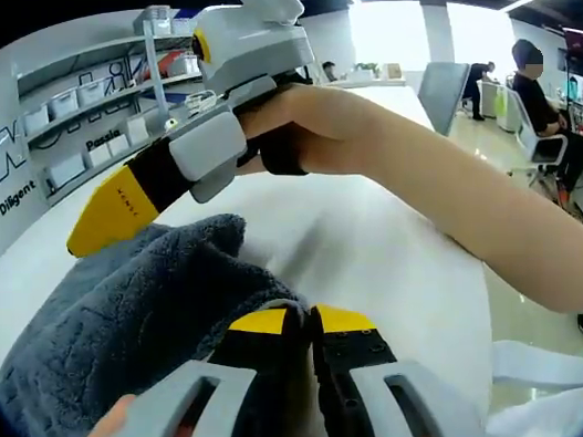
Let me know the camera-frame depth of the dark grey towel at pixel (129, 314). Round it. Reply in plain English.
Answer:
0.10 m, roughly.
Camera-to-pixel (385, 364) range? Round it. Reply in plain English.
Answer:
I'd estimate 0.06 m.
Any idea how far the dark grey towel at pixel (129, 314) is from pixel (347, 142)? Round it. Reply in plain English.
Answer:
Looks like 0.17 m.
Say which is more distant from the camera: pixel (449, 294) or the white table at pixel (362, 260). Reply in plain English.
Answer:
The more distant is the white table at pixel (362, 260).
